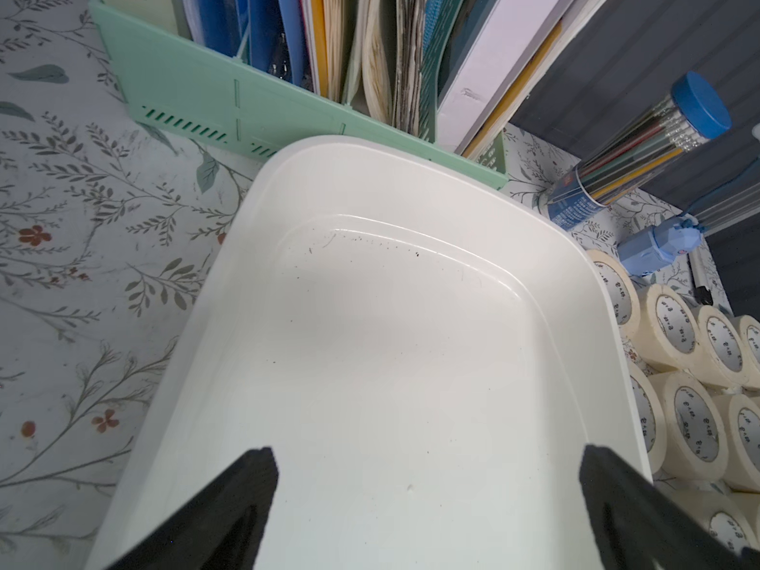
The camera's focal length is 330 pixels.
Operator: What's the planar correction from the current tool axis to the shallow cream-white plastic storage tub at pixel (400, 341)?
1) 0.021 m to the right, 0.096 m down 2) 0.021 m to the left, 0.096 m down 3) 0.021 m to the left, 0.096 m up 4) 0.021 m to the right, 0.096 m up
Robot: 2
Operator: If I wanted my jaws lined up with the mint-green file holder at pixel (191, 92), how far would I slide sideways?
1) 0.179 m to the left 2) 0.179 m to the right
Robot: 1
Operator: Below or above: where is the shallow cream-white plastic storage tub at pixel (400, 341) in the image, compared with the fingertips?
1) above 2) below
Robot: 1
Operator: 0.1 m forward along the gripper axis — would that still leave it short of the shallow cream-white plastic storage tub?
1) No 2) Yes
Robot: 2
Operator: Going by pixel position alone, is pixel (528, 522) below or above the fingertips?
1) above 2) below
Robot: 2
